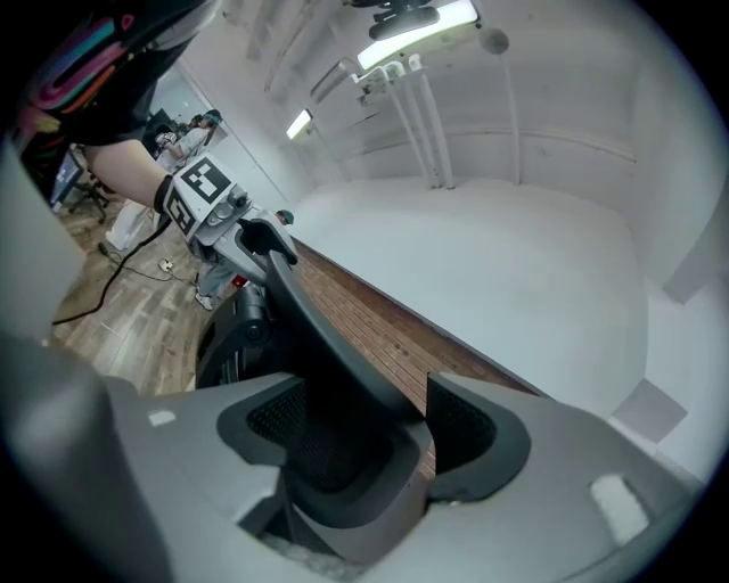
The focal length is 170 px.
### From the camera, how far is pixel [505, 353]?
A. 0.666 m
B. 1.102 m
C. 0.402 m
A

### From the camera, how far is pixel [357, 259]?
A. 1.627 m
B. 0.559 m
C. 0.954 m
A

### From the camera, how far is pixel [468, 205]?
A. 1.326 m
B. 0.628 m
A

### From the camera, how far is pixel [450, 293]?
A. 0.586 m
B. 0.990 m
B

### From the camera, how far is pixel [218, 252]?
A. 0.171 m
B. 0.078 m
A

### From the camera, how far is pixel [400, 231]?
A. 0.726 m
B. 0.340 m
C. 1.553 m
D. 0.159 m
C

